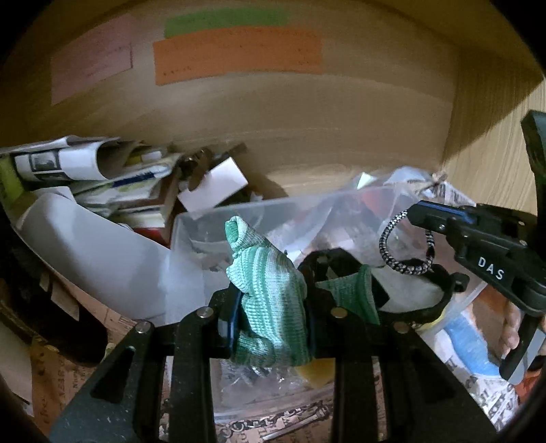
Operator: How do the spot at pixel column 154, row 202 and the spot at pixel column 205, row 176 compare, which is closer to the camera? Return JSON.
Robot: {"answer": "spot at pixel column 154, row 202"}
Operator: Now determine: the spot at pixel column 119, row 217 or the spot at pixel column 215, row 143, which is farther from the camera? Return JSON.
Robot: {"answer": "spot at pixel column 215, row 143"}
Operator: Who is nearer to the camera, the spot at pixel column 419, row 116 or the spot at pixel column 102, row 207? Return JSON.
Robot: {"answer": "spot at pixel column 102, row 207"}
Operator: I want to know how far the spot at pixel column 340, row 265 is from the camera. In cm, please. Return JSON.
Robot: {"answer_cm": 16.1}
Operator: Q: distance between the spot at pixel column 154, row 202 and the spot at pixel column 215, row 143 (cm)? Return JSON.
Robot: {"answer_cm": 12.3}
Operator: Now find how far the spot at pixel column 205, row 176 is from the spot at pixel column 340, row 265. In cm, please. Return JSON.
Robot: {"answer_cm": 15.4}
